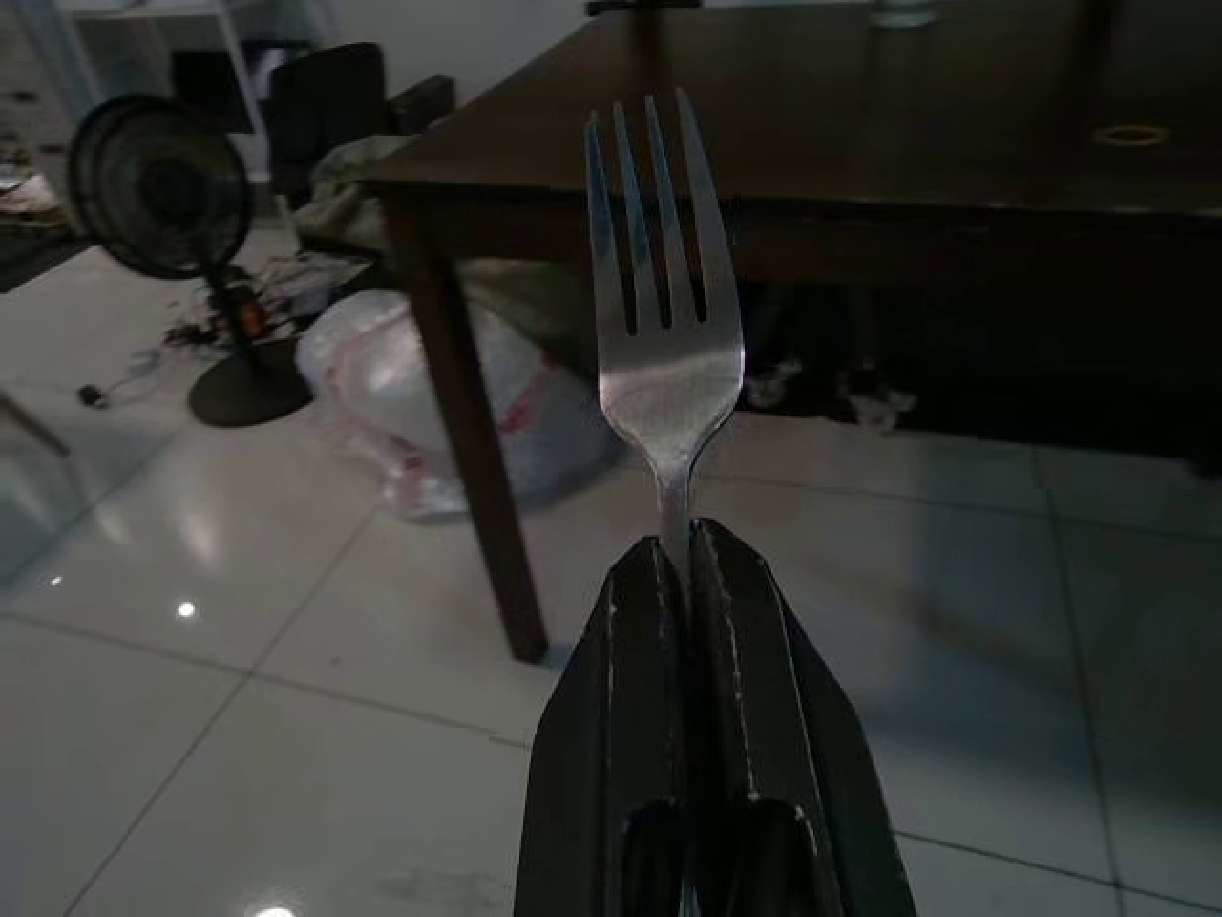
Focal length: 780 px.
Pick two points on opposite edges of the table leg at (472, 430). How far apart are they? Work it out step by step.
Physical size: about 4.6 cm
Edges: (449, 437), (493, 424)
Size in pixels = sqrt((493 - 449)^2 + (437 - 424)^2) = 46 px
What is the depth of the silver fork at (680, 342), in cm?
12.6
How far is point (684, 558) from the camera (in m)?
0.101
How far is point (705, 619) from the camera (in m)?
0.086
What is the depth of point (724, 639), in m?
0.080
